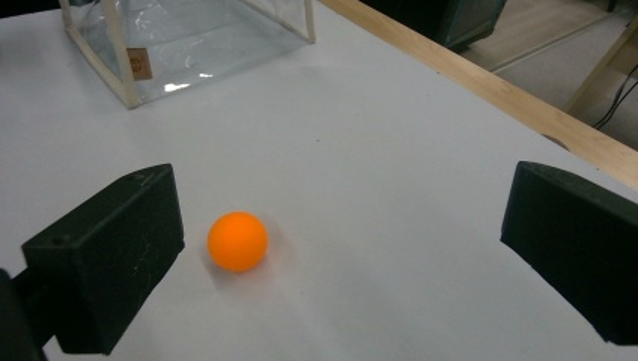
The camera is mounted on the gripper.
Operator: What depth would a depth sensor at the camera report for the ball?
Robot: 0.208 meters.
Operator: Could you tell me the width of the ball?
Robot: 0.040 meters.
